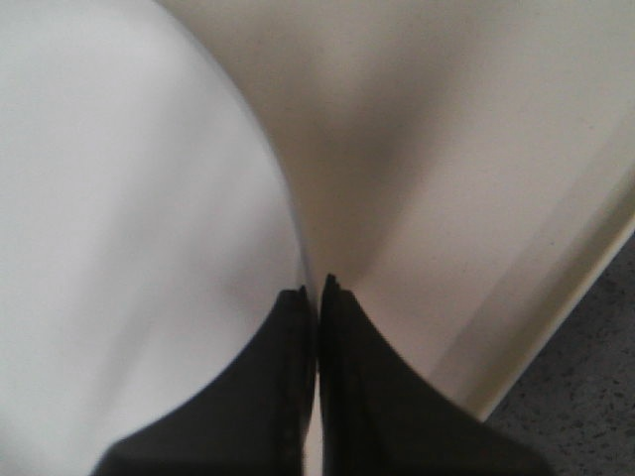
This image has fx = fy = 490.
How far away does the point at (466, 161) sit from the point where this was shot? 15.7 centimetres or so.
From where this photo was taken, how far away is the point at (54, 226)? Looks like 16.2 centimetres.
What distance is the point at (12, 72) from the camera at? Maybe 15.7 centimetres.
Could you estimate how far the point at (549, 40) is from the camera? It's about 15.2 centimetres away.
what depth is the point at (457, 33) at Looks like 15.7 centimetres.
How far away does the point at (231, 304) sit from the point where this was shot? I'd estimate 14.9 centimetres.
